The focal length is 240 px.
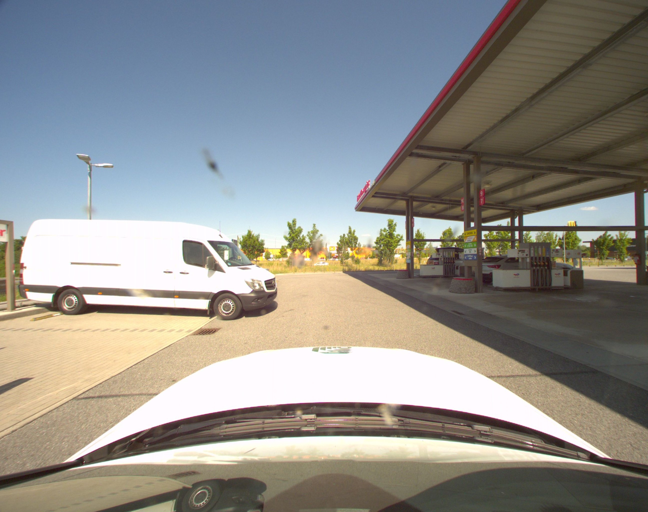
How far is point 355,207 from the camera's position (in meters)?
22.5

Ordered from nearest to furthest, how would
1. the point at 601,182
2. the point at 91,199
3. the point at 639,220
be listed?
the point at 91,199 < the point at 639,220 < the point at 601,182

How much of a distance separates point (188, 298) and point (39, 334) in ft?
8.84

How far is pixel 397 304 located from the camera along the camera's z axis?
7.88 meters

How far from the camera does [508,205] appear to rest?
56.6ft

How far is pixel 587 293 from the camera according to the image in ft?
29.9

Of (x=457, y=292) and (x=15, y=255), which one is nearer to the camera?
(x=15, y=255)

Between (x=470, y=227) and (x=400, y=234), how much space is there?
21.9 meters

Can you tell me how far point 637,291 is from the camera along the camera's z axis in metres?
9.09

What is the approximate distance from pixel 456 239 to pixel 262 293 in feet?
49.7

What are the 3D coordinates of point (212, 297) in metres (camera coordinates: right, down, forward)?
(-3.01, 1.10, 6.27)

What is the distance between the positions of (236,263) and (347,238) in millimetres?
33026

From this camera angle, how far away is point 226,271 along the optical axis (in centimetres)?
629

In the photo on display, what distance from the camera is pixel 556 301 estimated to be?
25.4ft

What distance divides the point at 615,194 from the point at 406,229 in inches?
423

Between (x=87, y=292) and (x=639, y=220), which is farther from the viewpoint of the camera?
(x=639, y=220)

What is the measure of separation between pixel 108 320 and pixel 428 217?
22.9 m

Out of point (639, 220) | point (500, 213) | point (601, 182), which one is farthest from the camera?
point (500, 213)

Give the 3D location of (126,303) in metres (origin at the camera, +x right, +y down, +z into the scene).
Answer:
(-5.41, 1.29, 6.50)

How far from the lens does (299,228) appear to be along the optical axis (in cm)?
3145

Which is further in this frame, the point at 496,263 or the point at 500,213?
the point at 500,213

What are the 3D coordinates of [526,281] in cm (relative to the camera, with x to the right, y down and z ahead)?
(825, 111, 1011)

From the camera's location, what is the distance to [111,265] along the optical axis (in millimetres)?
6515
